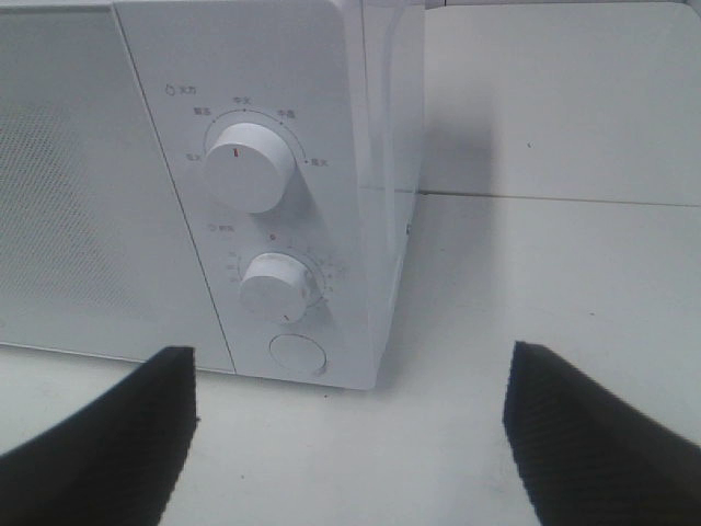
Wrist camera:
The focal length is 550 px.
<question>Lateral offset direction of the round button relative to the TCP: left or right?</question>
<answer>left</answer>
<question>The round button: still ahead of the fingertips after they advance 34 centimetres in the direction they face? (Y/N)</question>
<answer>N</answer>
